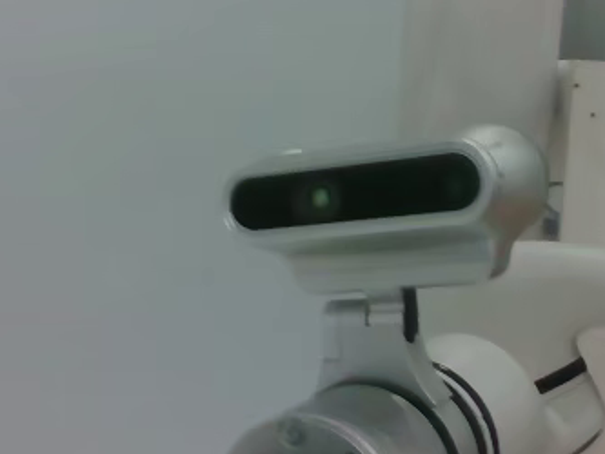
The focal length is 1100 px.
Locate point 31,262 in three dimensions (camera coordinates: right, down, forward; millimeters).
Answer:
(-170, 22, 692)

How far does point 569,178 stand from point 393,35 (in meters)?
0.994

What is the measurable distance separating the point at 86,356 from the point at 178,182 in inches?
4.97

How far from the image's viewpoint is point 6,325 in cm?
69.8

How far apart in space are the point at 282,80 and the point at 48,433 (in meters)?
0.269

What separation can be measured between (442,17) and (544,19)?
203 mm

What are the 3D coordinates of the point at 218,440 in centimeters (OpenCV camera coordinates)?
(-5.3, 13.4, 70.2)

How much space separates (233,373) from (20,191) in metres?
0.175

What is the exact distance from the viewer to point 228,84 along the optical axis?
672mm

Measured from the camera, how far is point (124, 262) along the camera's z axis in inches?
27.15

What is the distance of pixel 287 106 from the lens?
0.673 meters

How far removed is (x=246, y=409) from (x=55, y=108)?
0.731ft

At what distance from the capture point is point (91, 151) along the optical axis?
0.680 meters

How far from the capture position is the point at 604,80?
1.581 metres

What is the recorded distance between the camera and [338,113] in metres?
0.673

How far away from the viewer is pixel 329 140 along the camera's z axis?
0.675 meters

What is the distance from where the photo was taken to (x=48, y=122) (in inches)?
26.72

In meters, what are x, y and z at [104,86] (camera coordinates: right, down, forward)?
(-0.122, -0.087, 0.674)
